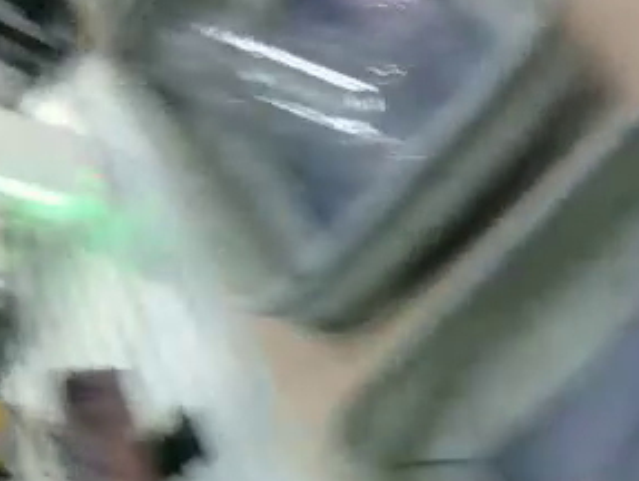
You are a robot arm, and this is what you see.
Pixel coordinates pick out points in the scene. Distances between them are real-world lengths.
(1) From the point at (519,223), how far is the point at (174,217)? Tell me briefly.
Solution: Around 55.2 cm.
(2) Need depth of the point at (237,395) from the camera. Tell me briefly.
Solution: 69.9 cm or so.
(3) Tell me which of the point at (633,321) and the point at (174,217) is more distant from the lens. Tell me briefly.
Solution: My answer is the point at (174,217).
(4) what depth is the point at (457,116) at
Tell me briefly.
Solution: Approximately 36.2 cm.
(5) is the camera less than 43 cm away from the point at (519,223)
Solution: Yes.
